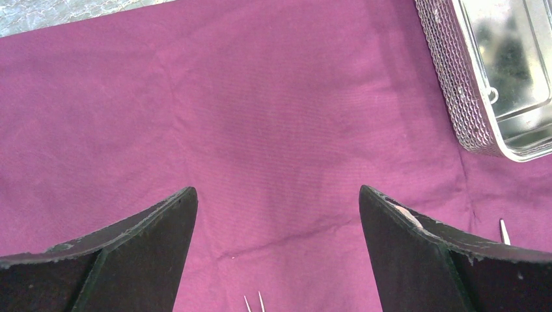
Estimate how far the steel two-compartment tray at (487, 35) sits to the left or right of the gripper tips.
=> Right 9.9 inches
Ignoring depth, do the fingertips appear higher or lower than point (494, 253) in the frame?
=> Higher
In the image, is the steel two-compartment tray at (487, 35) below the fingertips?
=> No
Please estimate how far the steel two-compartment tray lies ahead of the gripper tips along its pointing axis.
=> 9.5 inches
